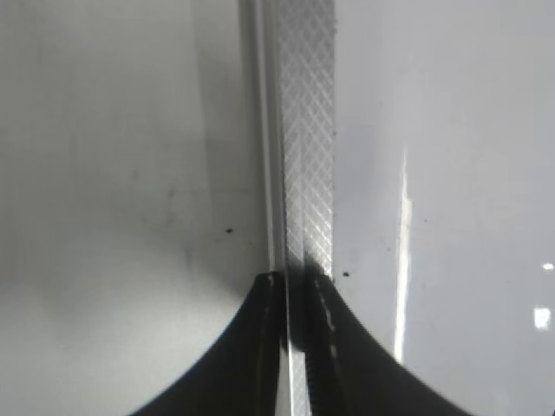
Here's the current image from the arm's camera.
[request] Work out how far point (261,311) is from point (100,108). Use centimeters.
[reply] 5.9 centimeters
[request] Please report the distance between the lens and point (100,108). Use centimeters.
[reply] 10.0 centimeters
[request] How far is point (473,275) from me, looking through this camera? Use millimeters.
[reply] 147 millimeters
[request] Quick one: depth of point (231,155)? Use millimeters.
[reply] 113 millimeters
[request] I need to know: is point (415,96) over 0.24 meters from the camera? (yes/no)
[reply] no
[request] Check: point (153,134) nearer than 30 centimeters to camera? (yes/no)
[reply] yes
